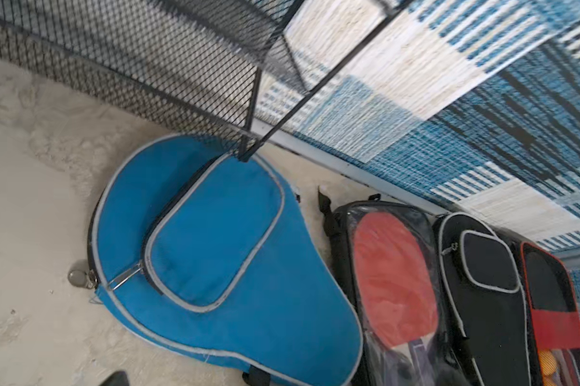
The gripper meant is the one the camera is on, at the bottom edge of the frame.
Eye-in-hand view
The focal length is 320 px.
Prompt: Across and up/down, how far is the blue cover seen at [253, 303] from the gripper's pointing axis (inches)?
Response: Shift 1.1 inches left and 4.9 inches down.

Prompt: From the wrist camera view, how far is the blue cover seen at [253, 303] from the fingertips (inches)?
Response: Something like 8.2 inches.

